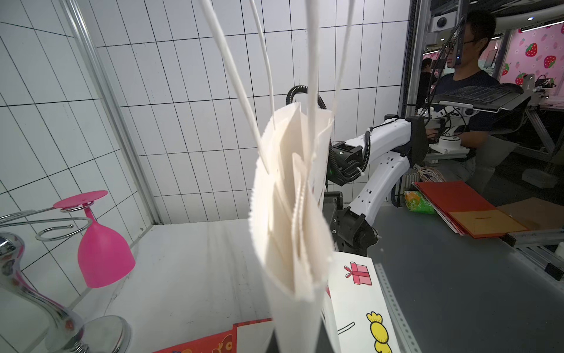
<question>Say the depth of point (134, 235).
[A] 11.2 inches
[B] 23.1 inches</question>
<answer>[B] 23.1 inches</answer>
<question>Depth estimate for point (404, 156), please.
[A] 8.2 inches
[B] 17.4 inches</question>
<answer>[B] 17.4 inches</answer>
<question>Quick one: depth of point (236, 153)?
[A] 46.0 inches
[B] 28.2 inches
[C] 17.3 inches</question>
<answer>[B] 28.2 inches</answer>
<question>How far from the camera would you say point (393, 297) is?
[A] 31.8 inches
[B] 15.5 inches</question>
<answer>[B] 15.5 inches</answer>
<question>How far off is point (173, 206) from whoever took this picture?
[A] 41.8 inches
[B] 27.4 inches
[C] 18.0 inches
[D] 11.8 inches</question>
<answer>[B] 27.4 inches</answer>
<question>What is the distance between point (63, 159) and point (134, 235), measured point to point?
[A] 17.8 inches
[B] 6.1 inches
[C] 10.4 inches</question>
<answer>[C] 10.4 inches</answer>
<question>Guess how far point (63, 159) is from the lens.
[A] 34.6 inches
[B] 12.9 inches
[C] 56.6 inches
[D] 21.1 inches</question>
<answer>[D] 21.1 inches</answer>
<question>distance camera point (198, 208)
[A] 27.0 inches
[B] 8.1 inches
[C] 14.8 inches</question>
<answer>[A] 27.0 inches</answer>
